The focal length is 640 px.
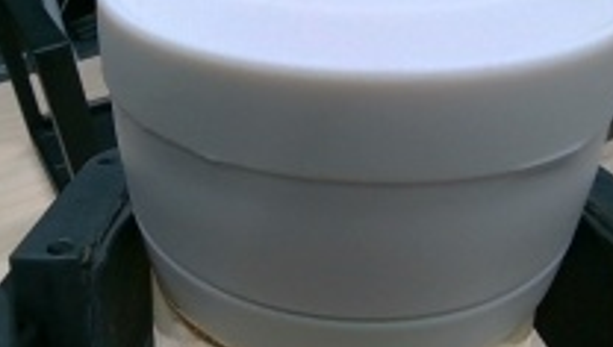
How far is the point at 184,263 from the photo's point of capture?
0.216 feet

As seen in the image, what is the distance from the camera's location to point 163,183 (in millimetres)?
61

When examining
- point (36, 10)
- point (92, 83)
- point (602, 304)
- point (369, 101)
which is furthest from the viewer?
point (92, 83)

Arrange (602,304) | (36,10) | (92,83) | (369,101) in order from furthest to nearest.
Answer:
(92,83), (36,10), (602,304), (369,101)

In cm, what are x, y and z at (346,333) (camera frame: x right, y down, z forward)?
(0.4, 1.6, 6.3)

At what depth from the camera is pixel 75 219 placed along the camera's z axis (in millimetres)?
76

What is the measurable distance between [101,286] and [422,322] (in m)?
0.03

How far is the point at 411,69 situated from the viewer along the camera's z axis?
48 millimetres

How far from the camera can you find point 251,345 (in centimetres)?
6.7

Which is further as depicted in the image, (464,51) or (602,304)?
(602,304)

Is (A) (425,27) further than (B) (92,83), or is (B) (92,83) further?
(B) (92,83)

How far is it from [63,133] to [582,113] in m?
0.15

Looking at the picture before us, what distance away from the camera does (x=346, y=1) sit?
5.8 cm

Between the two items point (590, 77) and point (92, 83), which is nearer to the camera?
point (590, 77)

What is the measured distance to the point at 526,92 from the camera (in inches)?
1.99

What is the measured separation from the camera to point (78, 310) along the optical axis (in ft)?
0.23

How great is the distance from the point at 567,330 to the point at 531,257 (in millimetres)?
27

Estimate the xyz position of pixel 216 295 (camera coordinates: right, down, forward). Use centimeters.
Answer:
(-0.9, 1.2, 6.5)

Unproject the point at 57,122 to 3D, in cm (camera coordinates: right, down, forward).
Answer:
(-6.9, -1.4, 17.4)

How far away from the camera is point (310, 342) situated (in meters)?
0.06

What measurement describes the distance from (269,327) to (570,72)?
0.04 metres
